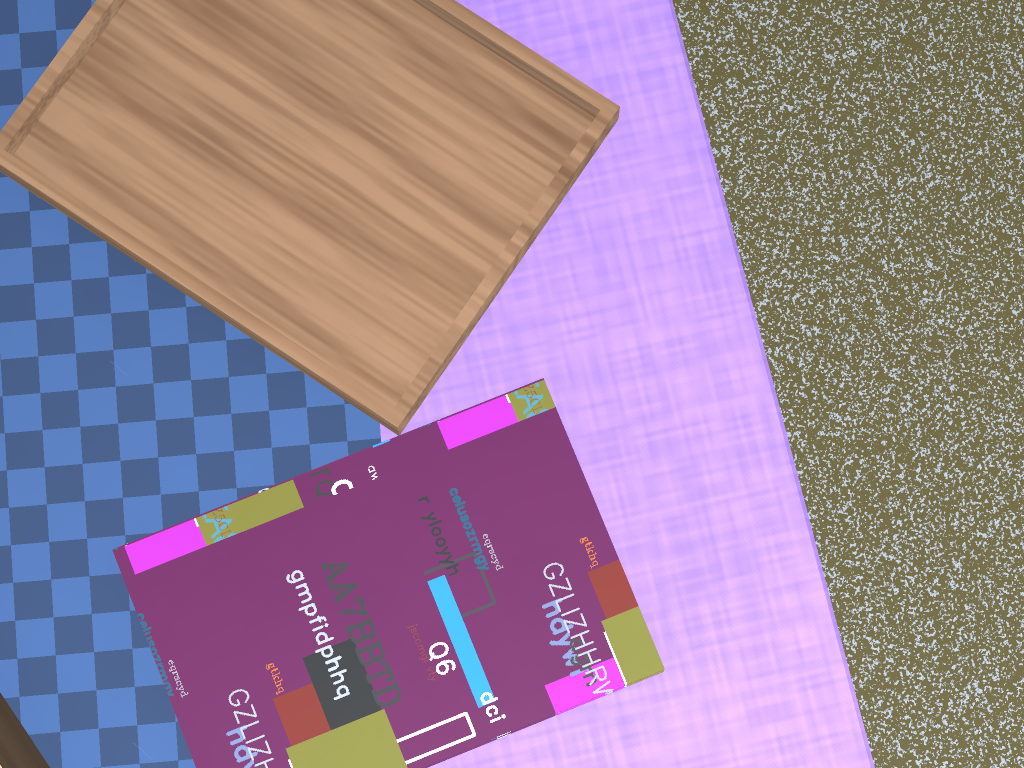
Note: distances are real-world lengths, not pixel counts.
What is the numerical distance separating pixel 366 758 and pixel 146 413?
18.1 cm

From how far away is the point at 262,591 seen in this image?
1393 millimetres

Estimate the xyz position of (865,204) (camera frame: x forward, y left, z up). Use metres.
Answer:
(2.300, -0.251, 0.127)

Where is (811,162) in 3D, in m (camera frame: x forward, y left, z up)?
(2.306, -0.213, 0.158)

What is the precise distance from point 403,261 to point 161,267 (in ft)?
0.35

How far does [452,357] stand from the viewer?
4.658 ft

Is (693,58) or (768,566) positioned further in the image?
(693,58)

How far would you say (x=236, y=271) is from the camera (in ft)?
4.69

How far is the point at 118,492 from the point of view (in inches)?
55.55

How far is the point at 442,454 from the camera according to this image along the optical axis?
140.5 centimetres

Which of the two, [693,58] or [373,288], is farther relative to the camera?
[693,58]

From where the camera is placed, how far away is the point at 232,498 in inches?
55.53

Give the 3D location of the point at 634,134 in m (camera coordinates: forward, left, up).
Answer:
(1.444, -0.055, 0.111)

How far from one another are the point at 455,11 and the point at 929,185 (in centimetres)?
92.5

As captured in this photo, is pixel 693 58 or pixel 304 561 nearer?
pixel 304 561

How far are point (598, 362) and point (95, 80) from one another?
258 mm

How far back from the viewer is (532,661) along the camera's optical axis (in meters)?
1.39

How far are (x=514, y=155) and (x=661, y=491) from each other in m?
0.16

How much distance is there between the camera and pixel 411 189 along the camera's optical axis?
1436 mm

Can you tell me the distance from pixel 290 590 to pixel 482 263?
0.17 m

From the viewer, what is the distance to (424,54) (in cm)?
144.8
